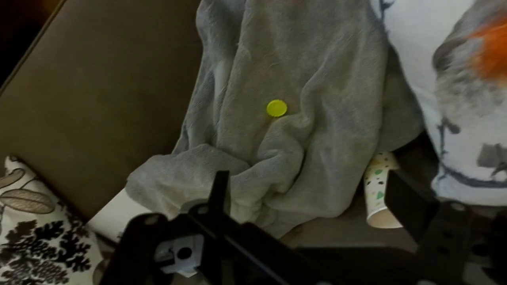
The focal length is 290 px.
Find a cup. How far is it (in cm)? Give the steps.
Pixel: (375, 185)
Edge pixels: (379, 153), (384, 228)
Apparent span = √((384 - 379)² + (228 - 153)²) = 75 px
Physical span ≈ 12.3 cm
Depth = focal length × physical span / apparent span = 290 × 12.3 / 75 = 47.6 cm
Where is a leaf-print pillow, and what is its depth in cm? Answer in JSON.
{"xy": [35, 233], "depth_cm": 57.1}
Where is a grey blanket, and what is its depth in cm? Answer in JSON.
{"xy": [336, 118], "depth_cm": 44.4}
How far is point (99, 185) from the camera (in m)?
0.594
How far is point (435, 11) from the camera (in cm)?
24.8
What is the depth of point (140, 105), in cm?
50.3
